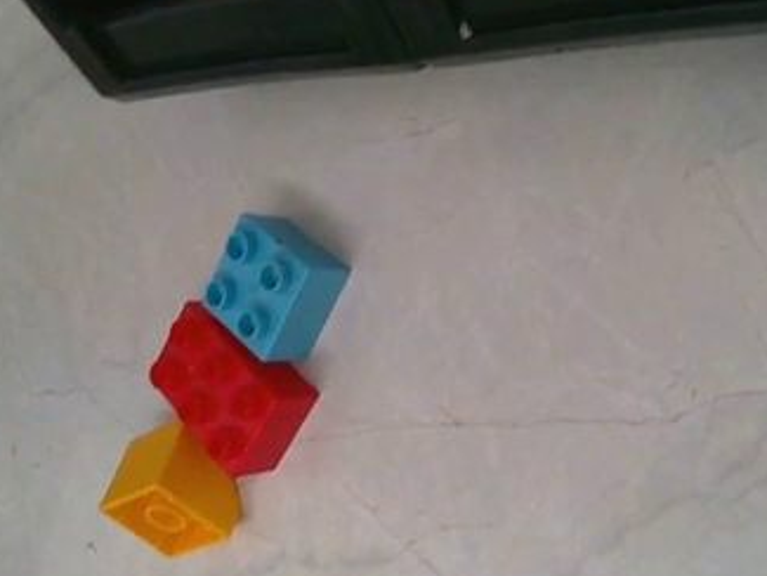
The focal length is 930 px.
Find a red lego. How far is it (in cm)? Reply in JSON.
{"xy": [244, 407], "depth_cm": 27.2}
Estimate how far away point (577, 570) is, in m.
0.232
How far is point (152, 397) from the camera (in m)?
0.327
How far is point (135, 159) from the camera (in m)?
0.328
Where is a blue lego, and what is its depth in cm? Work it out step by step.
Pixel: (274, 286)
Edge pixels: (245, 344), (301, 232)
Apparent size = √((301 − 245)² + (344 − 232)²) = 125 px
Physical size ≈ 3.7 cm
Depth = focal length × physical size / apparent size = 930 × 3.7 / 125 = 27.5 cm
